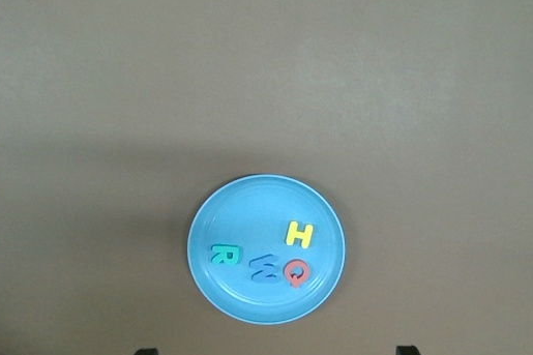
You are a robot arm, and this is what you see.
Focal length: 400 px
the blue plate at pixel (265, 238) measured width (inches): 7.8
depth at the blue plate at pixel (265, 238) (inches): 20.4
